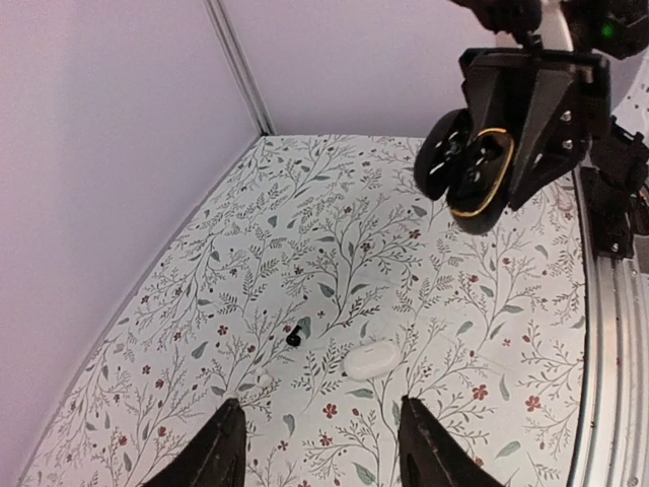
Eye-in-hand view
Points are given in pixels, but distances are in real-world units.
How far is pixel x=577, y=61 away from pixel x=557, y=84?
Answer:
About 3.1 centimetres
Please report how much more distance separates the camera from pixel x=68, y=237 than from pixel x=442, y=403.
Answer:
About 14.4 centimetres
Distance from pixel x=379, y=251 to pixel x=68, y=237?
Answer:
About 51.0 centimetres
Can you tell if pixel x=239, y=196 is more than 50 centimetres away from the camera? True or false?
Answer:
True
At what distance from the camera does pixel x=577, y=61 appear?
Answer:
About 14.3 centimetres
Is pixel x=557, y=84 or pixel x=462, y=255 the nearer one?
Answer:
Pixel x=557, y=84
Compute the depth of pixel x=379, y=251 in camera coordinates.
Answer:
About 49.9 centimetres
